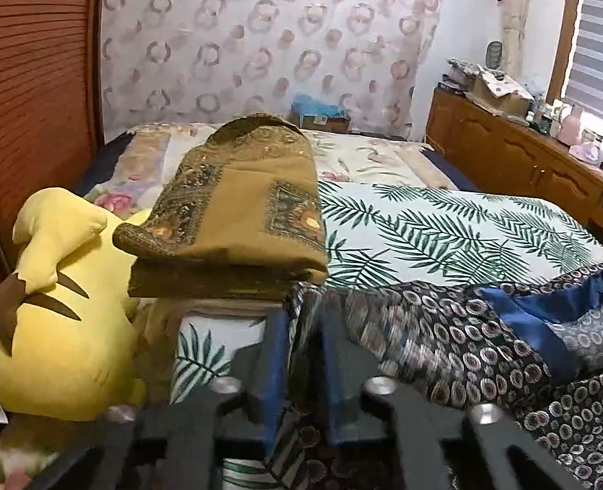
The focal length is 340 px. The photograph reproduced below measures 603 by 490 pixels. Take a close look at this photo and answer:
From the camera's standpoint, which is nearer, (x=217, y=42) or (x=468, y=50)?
(x=217, y=42)

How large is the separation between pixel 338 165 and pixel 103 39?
5.368 feet

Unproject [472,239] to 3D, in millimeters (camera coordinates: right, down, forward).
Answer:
(219, -6, 403)

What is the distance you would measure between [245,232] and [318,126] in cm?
180.3

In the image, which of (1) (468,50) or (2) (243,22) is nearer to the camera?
(2) (243,22)

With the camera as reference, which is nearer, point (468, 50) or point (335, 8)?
point (335, 8)

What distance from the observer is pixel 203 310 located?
0.258m

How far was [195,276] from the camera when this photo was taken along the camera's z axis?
25.9cm

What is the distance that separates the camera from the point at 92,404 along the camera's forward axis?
0.317 metres

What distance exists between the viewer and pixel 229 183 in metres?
0.328

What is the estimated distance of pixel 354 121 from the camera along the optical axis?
215.6 centimetres

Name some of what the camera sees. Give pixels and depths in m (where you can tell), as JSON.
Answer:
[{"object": "yellow plush toy", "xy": [58, 304], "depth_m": 0.334}, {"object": "bed", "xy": [449, 227], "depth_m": 0.421}, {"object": "folded mustard cloth", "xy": [243, 215], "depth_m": 0.288}, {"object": "garment", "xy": [522, 350]}]

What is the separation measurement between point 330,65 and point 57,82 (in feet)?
5.373

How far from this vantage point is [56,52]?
666 millimetres

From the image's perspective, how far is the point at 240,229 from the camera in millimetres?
270

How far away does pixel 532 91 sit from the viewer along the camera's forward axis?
1.623 m

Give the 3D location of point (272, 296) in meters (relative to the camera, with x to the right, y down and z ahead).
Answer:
(-0.022, 0.040, 0.263)

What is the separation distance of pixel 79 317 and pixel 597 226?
5.524ft
